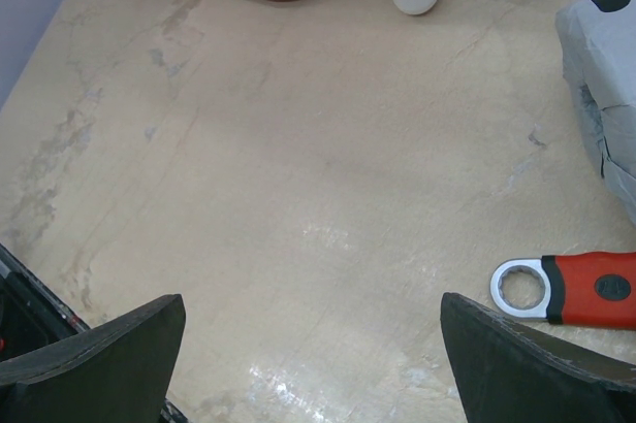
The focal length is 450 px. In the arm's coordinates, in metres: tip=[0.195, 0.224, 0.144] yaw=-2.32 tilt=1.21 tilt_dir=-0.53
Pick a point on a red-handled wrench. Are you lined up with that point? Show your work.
Red-handled wrench: pixel (598, 284)
Where the gripper would land if lowered straight down: (428, 334)
Error right in the image ≈ 0.088 m
Error up in the image ≈ 0.017 m
Image right, in the arm's axes = (cos(yaw), sin(yaw)) = (cos(-2.32), sin(-2.32)) = (-0.681, -0.732)
Image up, in the arm's axes = (-sin(yaw), cos(yaw)) = (0.732, -0.681)
Move = error right × image right + error up × image up = 0.088 × (-0.681, -0.732) + 0.017 × (0.732, -0.681) = (-0.047, -0.076) m
Target = tip + move = (0.195, 0.224) + (-0.047, -0.076) = (0.148, 0.148) m
Distance to move = √((-0.047)² + (-0.076)²) = 0.089 m
Lined up (within 0.02 m)? 0.089 ≥ 0.02, so no
